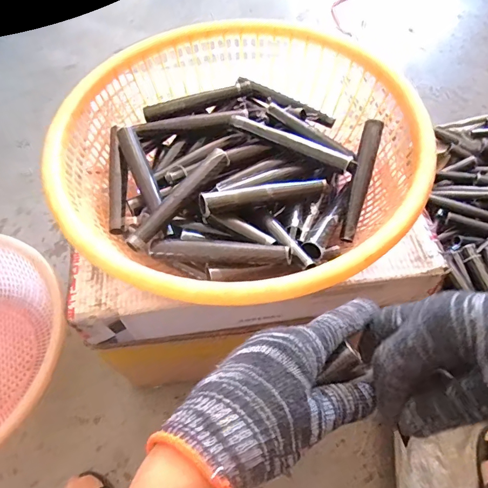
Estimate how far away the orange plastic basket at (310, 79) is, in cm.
48.4
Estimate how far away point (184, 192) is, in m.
0.45
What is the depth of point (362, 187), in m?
0.48
